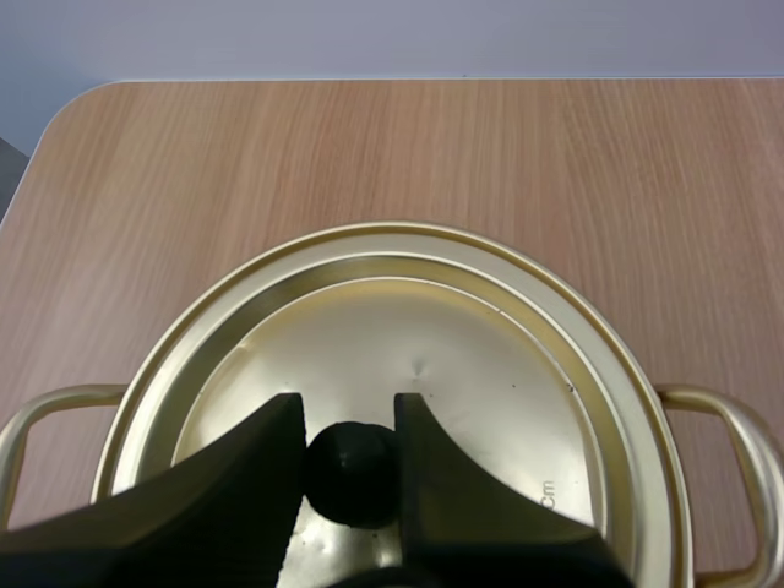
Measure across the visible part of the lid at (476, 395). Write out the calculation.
Real span ≈ 15.2 cm
Endpoints: (158, 345), (665, 426)
Apparent span = sqrt((665 - 158)^2 + (426 - 345)^2) = 513 px
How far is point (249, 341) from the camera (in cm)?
16.0
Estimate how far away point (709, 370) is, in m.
0.205
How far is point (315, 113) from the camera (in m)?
0.281
